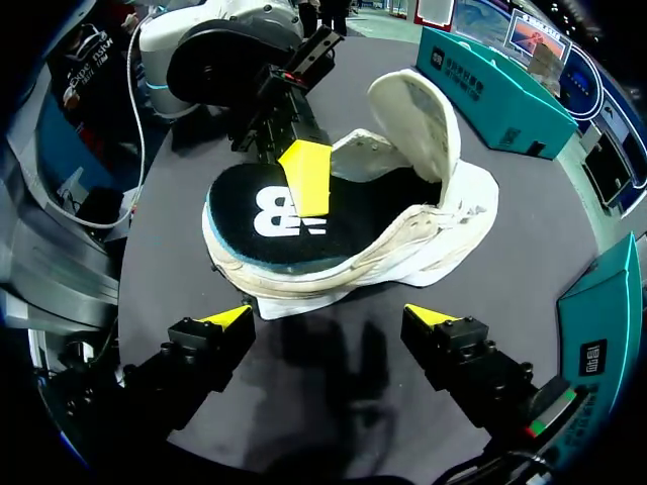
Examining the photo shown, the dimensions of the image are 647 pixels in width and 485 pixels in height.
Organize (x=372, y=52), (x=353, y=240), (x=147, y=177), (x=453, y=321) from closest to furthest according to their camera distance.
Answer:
(x=453, y=321) → (x=353, y=240) → (x=147, y=177) → (x=372, y=52)

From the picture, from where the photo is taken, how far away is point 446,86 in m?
0.35

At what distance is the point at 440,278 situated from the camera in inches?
7.01

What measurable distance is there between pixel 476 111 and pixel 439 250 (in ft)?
1.10

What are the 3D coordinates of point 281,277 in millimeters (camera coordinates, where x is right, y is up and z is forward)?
(-26, -25, 117)

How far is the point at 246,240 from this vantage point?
0.09 metres

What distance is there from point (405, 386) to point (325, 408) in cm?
7.7

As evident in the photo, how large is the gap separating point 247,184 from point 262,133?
5.9 cm

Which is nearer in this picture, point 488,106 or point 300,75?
point 300,75

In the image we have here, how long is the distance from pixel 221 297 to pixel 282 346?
0.08m

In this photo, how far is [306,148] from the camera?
10.4 cm

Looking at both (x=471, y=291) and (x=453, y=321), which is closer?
(x=453, y=321)

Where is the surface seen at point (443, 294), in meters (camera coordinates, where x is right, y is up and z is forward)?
(0.118, -0.064, 0.189)

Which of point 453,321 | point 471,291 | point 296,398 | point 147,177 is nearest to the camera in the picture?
point 453,321

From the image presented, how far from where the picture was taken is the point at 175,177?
27.0 cm

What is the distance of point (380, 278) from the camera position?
0.444 ft

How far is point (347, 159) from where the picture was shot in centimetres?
14.6

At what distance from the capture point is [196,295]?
0.19 meters

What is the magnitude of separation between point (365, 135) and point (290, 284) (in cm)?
10.3

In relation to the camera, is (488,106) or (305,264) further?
(488,106)

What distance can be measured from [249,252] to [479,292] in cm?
23.1

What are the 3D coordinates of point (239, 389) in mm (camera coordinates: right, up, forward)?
(-85, -152, 152)

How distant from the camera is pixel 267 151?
0.420 ft
